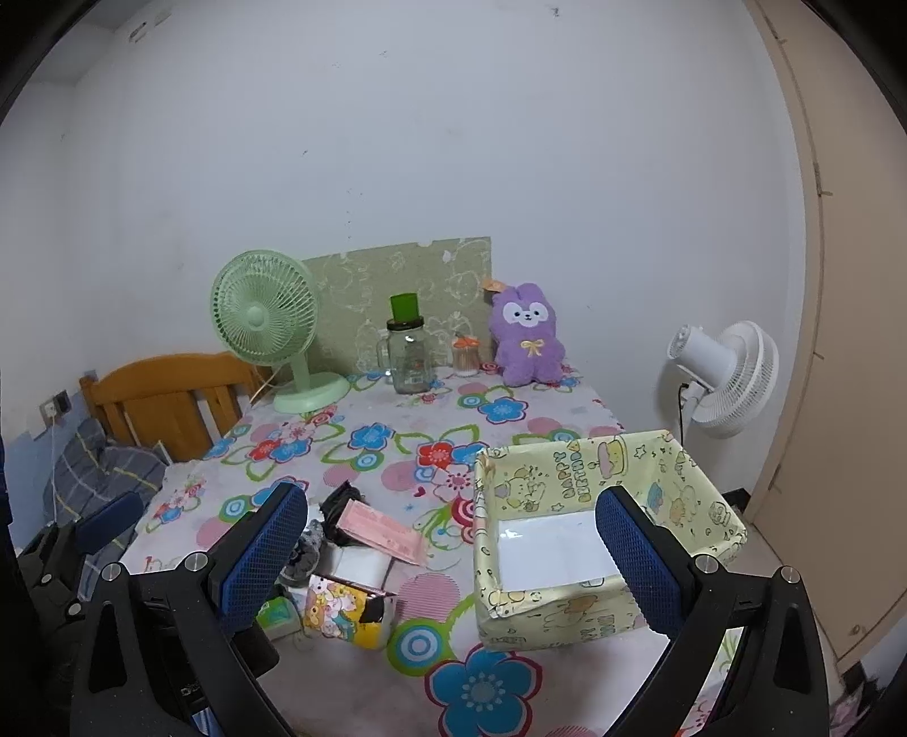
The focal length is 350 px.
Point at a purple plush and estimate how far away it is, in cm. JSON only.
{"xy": [521, 323], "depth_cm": 65.7}
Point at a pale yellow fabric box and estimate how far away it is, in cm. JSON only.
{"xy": [537, 479], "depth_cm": 31.2}
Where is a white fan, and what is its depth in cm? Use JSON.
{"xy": [732, 372], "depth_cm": 58.8}
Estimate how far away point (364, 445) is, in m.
0.52
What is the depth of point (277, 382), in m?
0.82
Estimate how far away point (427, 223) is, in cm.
68.0
